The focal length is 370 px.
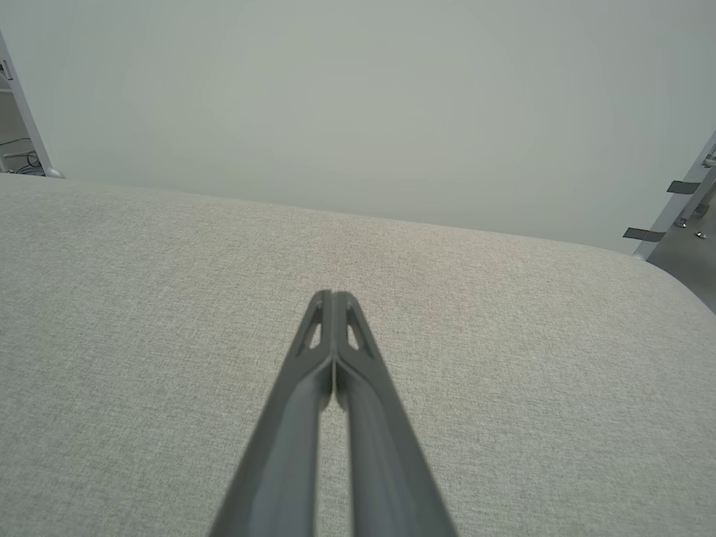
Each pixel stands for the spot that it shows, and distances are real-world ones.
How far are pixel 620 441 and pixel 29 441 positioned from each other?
14.55 inches

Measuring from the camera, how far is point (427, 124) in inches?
23.49

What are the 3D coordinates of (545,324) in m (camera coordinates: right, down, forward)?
(0.161, 0.049, 0.332)

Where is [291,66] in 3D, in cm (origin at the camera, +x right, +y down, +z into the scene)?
(-10.4, -31.6, 55.7)

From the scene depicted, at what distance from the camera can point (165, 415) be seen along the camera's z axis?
21.4 centimetres

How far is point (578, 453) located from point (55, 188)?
603 millimetres

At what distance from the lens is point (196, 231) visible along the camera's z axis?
0.37 m

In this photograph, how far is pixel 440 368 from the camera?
10.76 inches

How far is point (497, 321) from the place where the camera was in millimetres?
324

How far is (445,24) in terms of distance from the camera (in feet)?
1.68

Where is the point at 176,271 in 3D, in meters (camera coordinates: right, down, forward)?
(-0.164, 0.002, 0.315)

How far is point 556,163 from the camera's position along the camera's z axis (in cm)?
62.0

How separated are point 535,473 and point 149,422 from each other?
9.17 inches

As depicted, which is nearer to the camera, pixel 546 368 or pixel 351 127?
pixel 546 368

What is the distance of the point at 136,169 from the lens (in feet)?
2.28

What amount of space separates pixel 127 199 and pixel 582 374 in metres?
0.50

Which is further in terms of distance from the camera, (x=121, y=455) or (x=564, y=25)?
(x=564, y=25)

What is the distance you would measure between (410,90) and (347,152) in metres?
0.14

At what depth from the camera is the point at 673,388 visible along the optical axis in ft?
0.99

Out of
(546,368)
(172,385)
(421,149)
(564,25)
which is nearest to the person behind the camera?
(172,385)

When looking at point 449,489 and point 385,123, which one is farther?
point 385,123

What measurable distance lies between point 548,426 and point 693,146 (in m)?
0.59

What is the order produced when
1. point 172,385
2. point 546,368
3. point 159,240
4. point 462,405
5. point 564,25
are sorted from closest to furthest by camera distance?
point 172,385
point 462,405
point 546,368
point 159,240
point 564,25
